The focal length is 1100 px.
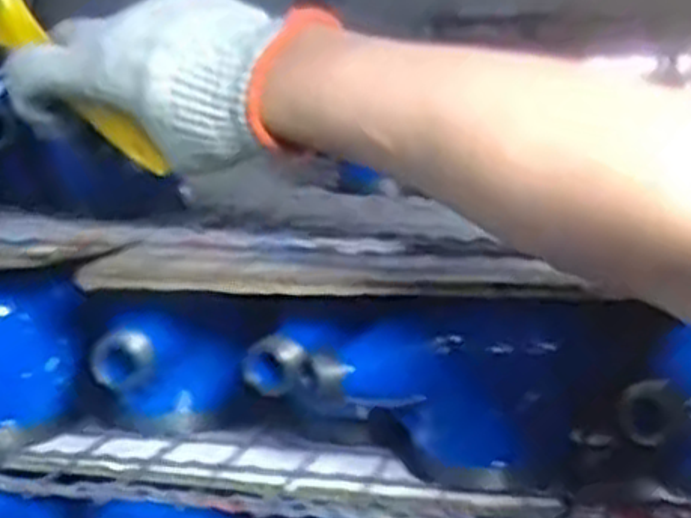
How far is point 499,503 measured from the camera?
46.9cm

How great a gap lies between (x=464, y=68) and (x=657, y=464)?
22.8 centimetres

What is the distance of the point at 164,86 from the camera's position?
0.470 meters

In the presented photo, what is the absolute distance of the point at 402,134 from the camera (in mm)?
380

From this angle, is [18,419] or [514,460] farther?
[18,419]

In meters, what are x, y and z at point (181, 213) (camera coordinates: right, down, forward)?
(-0.098, -0.027, 0.672)

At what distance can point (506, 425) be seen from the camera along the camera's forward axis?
19.03 inches

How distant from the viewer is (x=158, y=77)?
1.545 ft

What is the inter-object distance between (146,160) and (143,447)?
0.451 feet

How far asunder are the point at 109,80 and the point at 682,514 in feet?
1.000

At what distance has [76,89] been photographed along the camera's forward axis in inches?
19.32

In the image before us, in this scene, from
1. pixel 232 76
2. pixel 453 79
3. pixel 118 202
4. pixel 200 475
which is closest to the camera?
pixel 453 79

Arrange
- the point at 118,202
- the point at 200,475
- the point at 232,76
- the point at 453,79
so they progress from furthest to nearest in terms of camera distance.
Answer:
the point at 118,202 > the point at 200,475 > the point at 232,76 > the point at 453,79

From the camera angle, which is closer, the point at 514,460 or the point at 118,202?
the point at 514,460

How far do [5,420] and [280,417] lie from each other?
0.433ft

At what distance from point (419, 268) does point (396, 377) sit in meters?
0.051

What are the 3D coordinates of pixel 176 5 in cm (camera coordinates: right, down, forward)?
(-7.5, -11.3, 50.4)

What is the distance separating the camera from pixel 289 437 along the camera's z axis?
1.792 feet

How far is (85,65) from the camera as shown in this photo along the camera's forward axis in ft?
1.588

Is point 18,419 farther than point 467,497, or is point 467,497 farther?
point 18,419

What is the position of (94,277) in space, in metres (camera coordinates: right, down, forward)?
(-0.107, 0.008, 0.479)

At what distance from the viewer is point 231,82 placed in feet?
1.487

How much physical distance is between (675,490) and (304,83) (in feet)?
0.786
